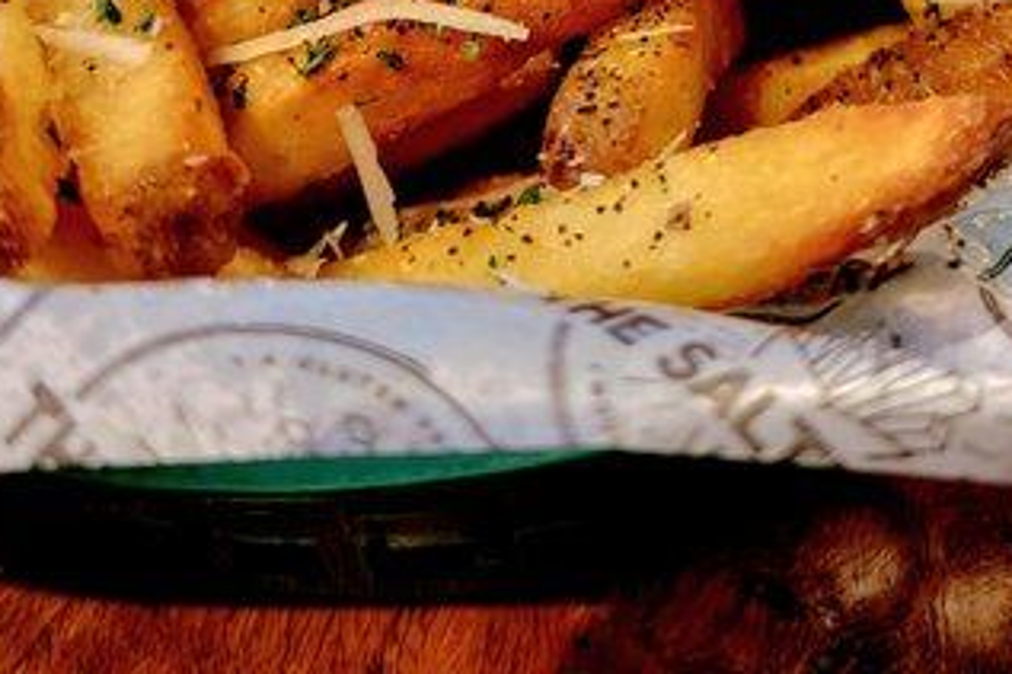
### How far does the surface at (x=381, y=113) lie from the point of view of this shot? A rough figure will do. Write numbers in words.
twenty-six centimetres

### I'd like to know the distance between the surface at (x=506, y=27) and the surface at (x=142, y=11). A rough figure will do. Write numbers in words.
four centimetres

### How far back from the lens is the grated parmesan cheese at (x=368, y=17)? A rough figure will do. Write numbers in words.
twenty-six centimetres

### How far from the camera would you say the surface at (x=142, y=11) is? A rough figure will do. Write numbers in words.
twenty-six centimetres

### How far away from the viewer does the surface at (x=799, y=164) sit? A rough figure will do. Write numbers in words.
twenty-four centimetres

